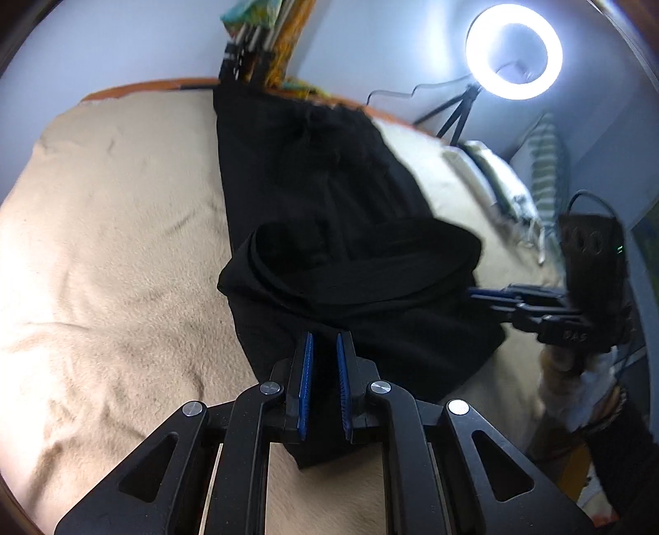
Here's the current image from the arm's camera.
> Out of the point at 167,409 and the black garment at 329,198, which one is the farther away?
The farther one is the black garment at 329,198.
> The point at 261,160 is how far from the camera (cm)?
Estimated at 19.0 cm.
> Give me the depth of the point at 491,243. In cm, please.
Its depth is about 32.2 cm.
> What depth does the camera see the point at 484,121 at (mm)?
That's 545 mm.
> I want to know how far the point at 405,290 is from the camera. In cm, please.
That's 16.7 cm.
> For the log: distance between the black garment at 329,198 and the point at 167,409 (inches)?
About 7.1 in.
